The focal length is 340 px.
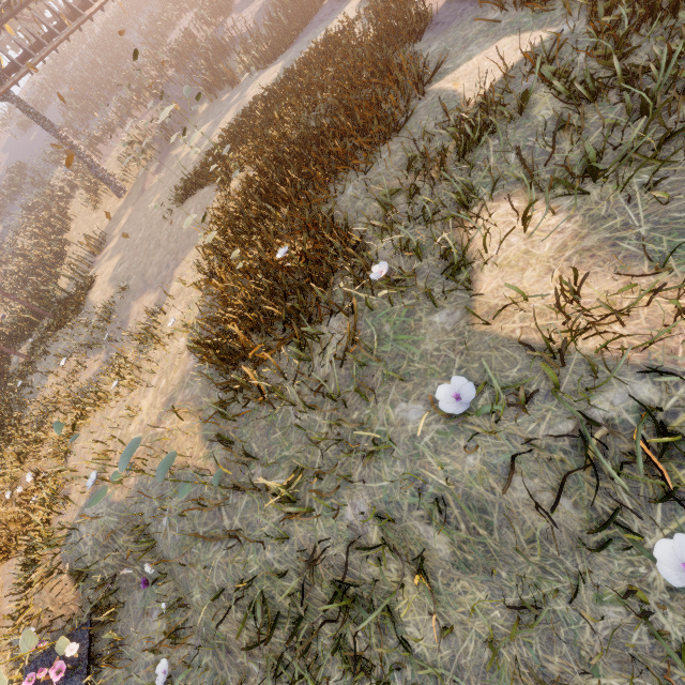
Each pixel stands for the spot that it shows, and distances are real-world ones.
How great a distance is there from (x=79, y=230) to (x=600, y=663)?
31.2 m

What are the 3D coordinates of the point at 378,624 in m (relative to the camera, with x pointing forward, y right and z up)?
(2.89, 0.30, -2.38)

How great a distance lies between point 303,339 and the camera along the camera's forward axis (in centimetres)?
406

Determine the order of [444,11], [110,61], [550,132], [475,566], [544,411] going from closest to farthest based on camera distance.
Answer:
[544,411], [475,566], [550,132], [444,11], [110,61]

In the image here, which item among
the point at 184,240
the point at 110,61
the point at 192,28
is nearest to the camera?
the point at 184,240

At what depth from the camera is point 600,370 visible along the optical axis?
2.12m

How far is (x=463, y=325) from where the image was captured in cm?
287

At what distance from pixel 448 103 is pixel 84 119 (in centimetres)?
4499

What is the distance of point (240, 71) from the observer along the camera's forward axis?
17531 millimetres

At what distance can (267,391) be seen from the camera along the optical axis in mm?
3771

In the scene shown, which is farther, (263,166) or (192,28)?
(192,28)

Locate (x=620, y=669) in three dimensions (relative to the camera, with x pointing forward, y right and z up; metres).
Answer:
(2.19, 1.78, -2.09)

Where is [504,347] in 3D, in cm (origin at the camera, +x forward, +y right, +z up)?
(256, 121, -4)

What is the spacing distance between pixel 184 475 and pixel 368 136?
5910 millimetres

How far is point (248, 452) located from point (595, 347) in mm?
3204

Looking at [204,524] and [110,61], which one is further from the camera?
[110,61]

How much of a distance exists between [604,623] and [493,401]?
66.1 inches

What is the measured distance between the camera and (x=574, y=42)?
12.6ft

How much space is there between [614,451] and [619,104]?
9.98ft

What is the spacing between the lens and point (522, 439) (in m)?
2.22

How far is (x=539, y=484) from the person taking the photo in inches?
89.2

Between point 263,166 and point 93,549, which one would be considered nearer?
point 93,549

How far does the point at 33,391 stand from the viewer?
12266 millimetres
